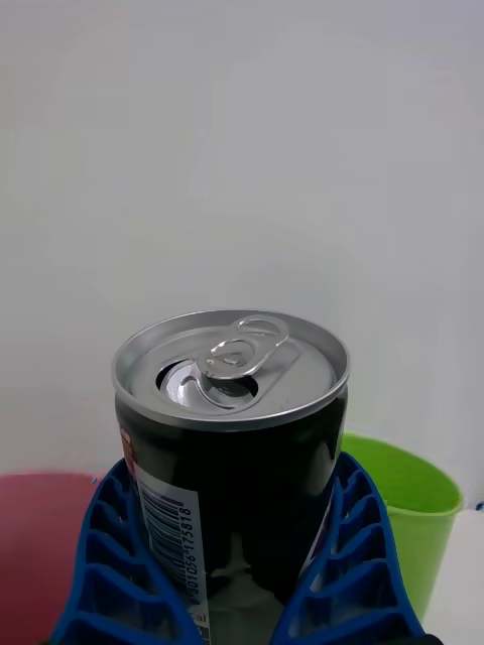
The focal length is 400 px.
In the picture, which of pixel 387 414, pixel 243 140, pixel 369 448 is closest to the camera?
pixel 243 140

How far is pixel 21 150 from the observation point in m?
0.276

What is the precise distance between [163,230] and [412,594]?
1.334 feet

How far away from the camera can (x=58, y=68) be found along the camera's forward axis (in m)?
0.278

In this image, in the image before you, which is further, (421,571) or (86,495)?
(421,571)

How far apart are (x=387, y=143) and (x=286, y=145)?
14.3 centimetres

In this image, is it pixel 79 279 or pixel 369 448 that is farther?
pixel 369 448

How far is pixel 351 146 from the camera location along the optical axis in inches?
16.67

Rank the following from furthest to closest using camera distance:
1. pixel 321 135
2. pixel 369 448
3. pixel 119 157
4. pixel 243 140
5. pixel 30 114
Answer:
pixel 369 448
pixel 321 135
pixel 243 140
pixel 119 157
pixel 30 114

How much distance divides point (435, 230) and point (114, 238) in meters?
0.416

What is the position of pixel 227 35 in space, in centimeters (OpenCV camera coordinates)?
(-1.1, -24.5, 33.2)

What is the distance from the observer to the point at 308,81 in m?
0.381

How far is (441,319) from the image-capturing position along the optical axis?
57.5 centimetres

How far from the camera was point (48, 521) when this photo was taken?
0.310m

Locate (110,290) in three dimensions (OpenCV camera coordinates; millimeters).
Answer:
(-108, -28, 327)

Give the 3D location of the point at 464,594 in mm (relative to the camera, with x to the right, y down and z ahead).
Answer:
(327, 394, 574)

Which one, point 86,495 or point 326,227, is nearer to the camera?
point 86,495

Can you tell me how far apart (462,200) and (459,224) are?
0.032 meters

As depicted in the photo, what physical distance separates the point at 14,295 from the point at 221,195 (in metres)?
0.190

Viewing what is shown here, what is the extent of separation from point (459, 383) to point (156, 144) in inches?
23.11

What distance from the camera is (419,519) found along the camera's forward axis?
351 millimetres

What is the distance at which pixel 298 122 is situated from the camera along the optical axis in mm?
386

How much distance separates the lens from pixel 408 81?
44.7 cm
